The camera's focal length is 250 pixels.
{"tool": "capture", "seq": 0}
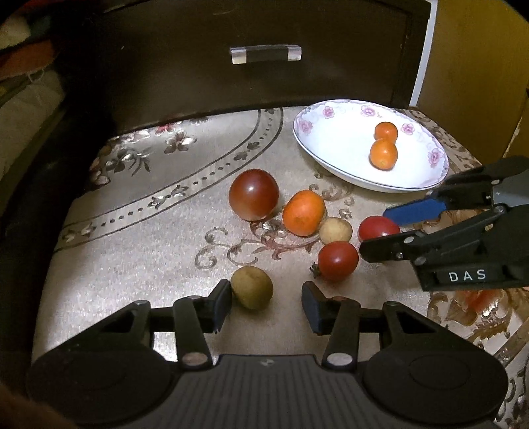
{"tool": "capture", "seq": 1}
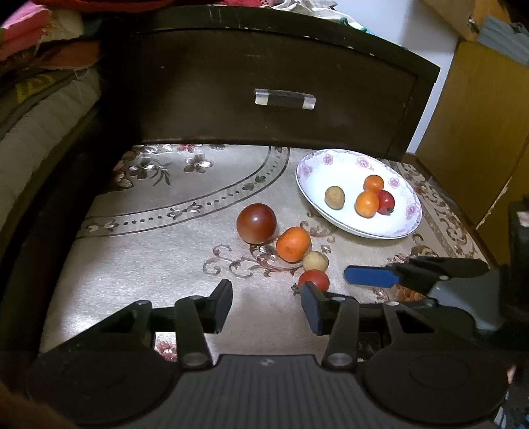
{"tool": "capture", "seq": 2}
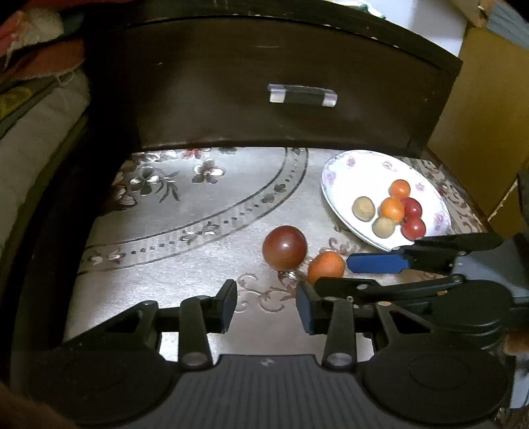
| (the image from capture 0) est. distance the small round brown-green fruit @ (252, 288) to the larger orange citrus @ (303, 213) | 6.8 centimeters |
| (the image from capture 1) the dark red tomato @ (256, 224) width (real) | 4.0 centimeters |
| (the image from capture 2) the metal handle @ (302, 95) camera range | 27.4 centimeters |
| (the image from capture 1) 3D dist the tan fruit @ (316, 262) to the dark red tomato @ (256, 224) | 6.8 centimeters |
